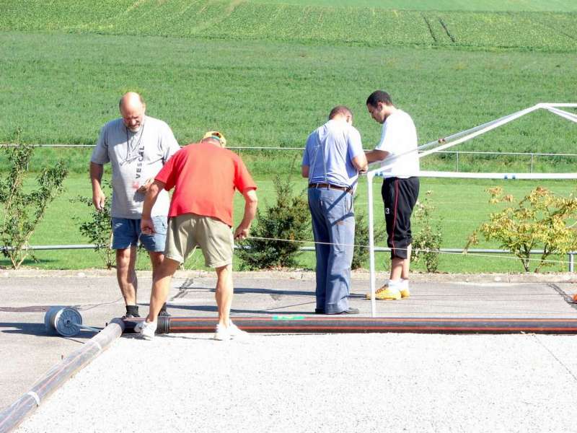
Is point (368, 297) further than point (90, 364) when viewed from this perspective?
Yes

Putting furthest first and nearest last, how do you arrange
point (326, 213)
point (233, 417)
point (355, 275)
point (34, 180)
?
1. point (34, 180)
2. point (355, 275)
3. point (326, 213)
4. point (233, 417)

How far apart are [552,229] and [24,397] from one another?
15.7 m

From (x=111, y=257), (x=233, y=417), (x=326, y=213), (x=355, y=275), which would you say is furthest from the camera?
(x=111, y=257)

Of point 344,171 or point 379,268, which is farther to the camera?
point 379,268

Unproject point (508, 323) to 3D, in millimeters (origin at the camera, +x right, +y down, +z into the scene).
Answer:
(1709, 833, 14672)

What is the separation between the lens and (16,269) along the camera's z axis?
2344 centimetres

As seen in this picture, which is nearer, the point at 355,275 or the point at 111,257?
the point at 355,275

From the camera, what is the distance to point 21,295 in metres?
19.5

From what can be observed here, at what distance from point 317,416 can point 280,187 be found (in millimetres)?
16024

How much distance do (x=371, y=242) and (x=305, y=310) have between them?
208 centimetres

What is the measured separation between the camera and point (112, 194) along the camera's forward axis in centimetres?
1504

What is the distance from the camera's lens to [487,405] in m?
10.6

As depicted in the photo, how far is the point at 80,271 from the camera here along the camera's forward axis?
2302 centimetres

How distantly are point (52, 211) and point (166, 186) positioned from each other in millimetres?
32830

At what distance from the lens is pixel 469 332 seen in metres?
14.7

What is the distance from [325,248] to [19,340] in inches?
139

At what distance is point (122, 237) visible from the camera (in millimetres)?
15164

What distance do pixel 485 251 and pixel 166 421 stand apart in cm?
1662

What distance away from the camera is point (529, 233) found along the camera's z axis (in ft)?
83.5

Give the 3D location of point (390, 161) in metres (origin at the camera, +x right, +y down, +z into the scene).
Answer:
(0.92, -0.50, 17.05)

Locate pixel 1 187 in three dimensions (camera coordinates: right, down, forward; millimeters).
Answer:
(-3855, -392, 25297)

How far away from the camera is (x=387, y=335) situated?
1455cm
